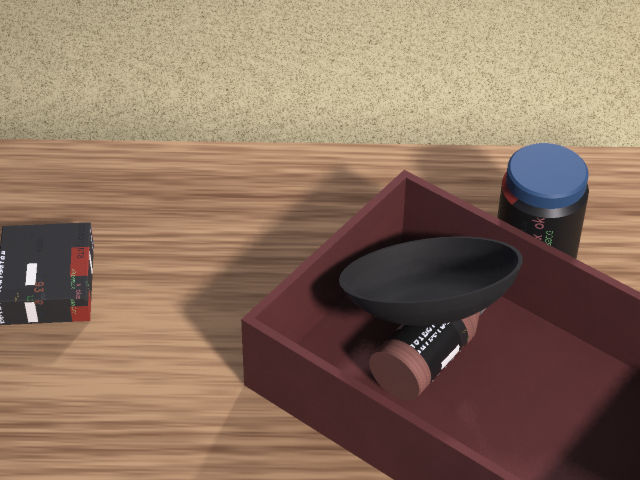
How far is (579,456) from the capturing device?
3.533 ft

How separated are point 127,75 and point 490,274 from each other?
1.40 meters

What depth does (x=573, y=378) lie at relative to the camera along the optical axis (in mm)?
1127

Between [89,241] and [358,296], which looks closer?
[358,296]

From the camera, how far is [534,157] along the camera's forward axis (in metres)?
1.15

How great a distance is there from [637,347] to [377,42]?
143.1cm

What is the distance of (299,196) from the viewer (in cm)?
126.7

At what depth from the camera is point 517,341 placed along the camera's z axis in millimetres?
1152

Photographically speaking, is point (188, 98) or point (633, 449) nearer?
point (633, 449)

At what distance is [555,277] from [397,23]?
1.44 metres

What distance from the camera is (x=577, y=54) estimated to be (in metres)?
2.46

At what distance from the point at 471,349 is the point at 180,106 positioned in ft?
4.26

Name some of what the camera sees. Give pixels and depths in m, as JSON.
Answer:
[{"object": "jar", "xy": [546, 195], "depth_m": 1.120}, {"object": "box", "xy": [46, 273], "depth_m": 1.164}]

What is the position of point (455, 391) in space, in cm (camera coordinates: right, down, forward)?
(10.1, 11.3, 111.7)

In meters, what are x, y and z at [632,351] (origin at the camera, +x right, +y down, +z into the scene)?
(0.235, 0.084, 1.124)

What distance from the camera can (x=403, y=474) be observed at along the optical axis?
1052mm

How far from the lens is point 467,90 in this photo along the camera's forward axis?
7.869 feet

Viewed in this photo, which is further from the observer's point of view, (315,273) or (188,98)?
(188,98)
